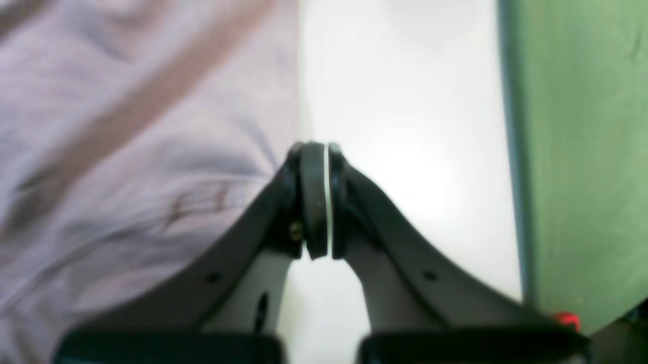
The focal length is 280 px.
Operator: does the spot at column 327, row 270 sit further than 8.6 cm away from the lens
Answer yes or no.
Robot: Yes.
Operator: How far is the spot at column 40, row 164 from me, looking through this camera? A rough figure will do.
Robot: Around 14 cm.
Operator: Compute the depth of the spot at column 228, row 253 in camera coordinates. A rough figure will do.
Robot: Around 7 cm.
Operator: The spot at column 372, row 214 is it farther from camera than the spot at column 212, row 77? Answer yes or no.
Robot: No.
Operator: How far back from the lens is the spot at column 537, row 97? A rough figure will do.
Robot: Around 20 cm.
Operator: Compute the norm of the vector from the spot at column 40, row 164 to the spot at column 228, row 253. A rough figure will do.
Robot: Around 15 cm.
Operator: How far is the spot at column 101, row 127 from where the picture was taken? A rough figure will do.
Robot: Around 15 cm.
